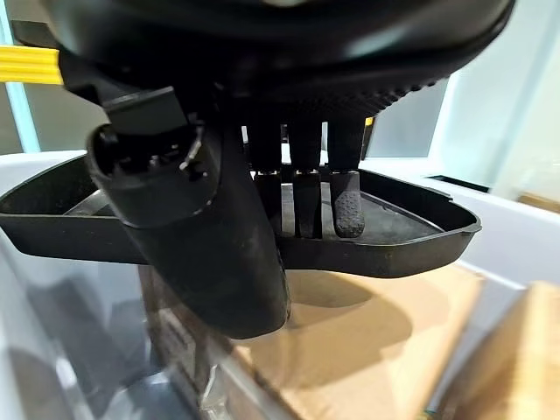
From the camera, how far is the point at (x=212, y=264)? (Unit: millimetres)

62

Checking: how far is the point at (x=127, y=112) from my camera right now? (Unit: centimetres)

5.0

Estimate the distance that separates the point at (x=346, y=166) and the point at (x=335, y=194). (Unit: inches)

0.5

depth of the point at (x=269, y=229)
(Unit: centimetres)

7.4

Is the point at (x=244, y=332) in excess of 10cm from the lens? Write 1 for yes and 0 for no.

0

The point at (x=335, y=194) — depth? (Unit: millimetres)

119

